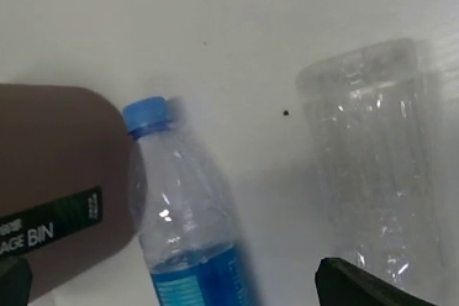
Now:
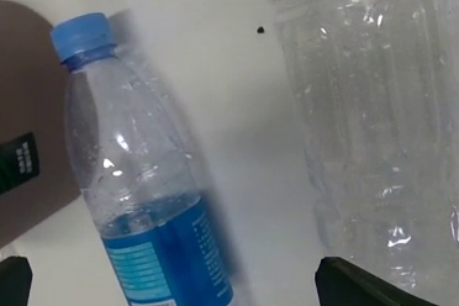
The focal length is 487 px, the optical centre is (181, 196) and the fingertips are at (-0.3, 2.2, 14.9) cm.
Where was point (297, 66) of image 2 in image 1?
[320, 133]
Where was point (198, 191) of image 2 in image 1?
[231, 240]
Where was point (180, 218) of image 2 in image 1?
[219, 258]
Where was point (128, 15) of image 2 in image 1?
[180, 100]
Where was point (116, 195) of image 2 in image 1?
[166, 237]
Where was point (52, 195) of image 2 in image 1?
[110, 240]
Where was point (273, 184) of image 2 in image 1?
[295, 232]
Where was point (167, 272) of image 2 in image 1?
[207, 301]
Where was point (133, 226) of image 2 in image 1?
[180, 262]
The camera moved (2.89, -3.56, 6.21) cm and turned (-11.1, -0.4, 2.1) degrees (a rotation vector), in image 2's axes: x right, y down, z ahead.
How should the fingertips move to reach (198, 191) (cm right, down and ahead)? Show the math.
Match in image 1: (231, 240)
Lens distortion: small
Corrected for the turn = (231, 240) rotated by (11.1, 0.4, -2.1) degrees = (234, 143)
Shift in y = 143 - 191 = -48 px
Pixels from centre = 143 - 196 = -53 px
Depth = (focal length * move down - pixels from centre * move ahead) / shift = (487 * (-3.56) - (-53) * 6.21) / (-48) = (-1733.72 - (-329.13)) / (-48) = -1404.59 / (-48) = 29.3 cm
Right of the camera = (x - centre x) * depth / focal length = (198 - 181) * 29.3 / 487 = 1.0 cm
Down from the camera = (y - centre y) * depth / focal length = (191 - 196) * 29.3 / 487 = -0.3 cm
Offset = (right, down, depth) - fingertips = (1.0, -0.3, 29.3) - (-0.3, 2.2, 14.9) = (1.3, -2.5, 14.4) cm
Between the fingers? no
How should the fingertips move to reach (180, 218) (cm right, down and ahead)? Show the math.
Match in image 1: (219, 258)
Lens distortion: small
Corrected for the turn = (219, 258) rotated by (11.1, 0.4, -2.1) degrees = (223, 162)
Shift in y = 162 - 218 = -56 px
Pixels from centre = 162 - 196 = -34 px
Depth = (focal length * move down - pixels from centre * move ahead) / shift = (487 * (-3.56) - (-34) * 6.21) / (-56) = (-1733.72 - (-211.14)) / (-56) = -1522.58 / (-56) = 27.2 cm
Right of the camera = (x - centre x) * depth / focal length = (180 - 181) * 27.2 / 487 = -0.1 cm
Down from the camera = (y - centre y) * depth / focal length = (218 - 196) * 27.2 / 487 = 1.2 cm
Offset = (right, down, depth) - fingertips = (-0.1, 1.2, 27.2) - (-0.3, 2.2, 14.9) = (0.2, -1.0, 12.3) cm
Between the fingers? no
